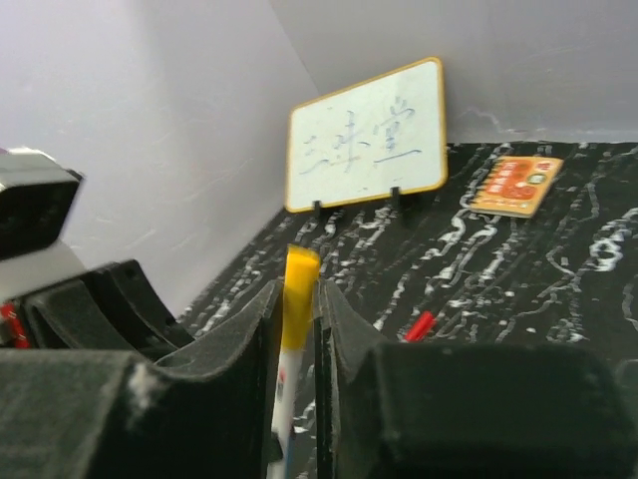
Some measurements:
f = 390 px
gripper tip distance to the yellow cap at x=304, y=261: 0.010 m
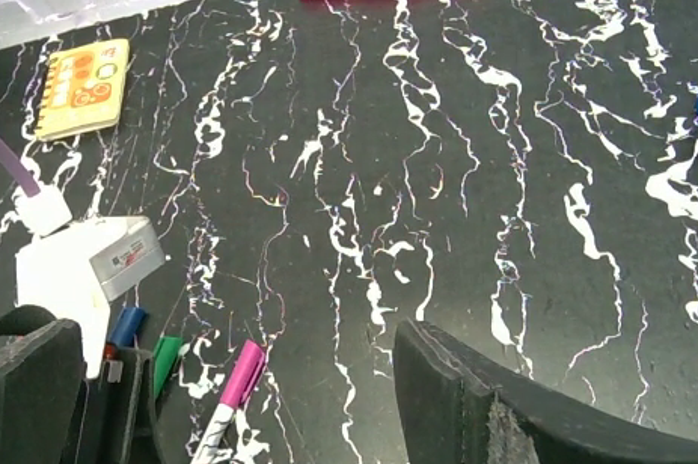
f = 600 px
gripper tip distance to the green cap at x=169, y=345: 0.239 m
